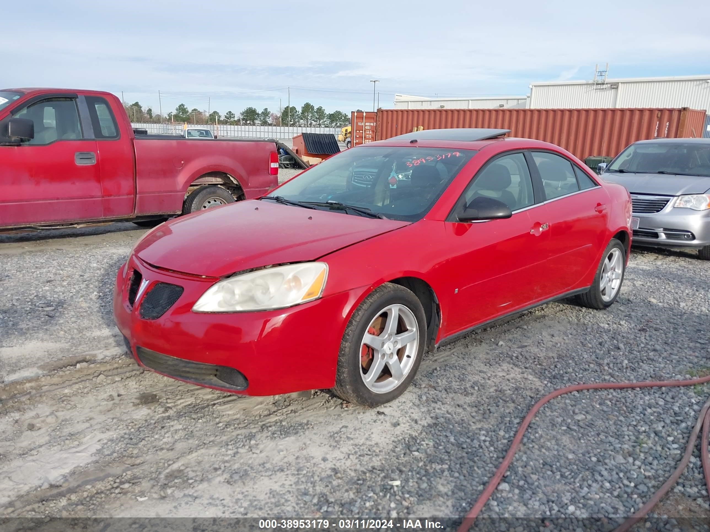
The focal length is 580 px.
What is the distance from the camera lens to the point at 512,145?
4.30m

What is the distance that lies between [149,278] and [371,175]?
1.76 m

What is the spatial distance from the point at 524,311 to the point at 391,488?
87.2 inches

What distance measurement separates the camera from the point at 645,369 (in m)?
3.94

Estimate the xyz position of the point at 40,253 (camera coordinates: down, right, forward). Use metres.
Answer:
(-0.15, -3.69, 6.78)

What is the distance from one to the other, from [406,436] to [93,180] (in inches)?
217

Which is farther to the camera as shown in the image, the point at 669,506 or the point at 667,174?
the point at 667,174

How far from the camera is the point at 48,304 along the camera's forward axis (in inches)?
193

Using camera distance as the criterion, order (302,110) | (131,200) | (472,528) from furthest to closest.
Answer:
1. (302,110)
2. (131,200)
3. (472,528)

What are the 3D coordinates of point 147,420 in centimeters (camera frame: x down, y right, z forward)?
(83, -112, 311)

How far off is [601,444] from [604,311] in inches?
101

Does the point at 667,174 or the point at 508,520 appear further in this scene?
the point at 667,174

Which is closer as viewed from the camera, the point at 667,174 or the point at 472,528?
the point at 472,528

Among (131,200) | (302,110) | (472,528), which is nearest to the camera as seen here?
(472,528)

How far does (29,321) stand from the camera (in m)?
4.50

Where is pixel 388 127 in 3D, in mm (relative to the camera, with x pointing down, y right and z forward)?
(-5692, 1362, 23656)

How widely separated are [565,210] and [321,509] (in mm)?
3041

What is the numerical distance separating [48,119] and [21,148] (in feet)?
1.72

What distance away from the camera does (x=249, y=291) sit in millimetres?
2867

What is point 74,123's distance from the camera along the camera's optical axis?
6.88 metres

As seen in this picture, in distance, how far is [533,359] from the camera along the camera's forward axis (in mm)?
4066

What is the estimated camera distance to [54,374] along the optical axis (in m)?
3.63

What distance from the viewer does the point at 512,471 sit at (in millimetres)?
2725
